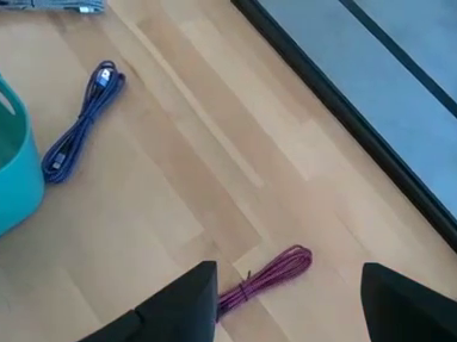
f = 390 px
Input: In reach or out of reach: with a 0.2 m straight-line reach from the fingertips, is the magenta lead at <261, 280> within reach? Return JSON.
Output: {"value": false}
Input: In the direction the gripper is pointing, would moving 0.1 m take the fingertips beyond the purple lead at <281, 267>? Return JSON.
Output: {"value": false}
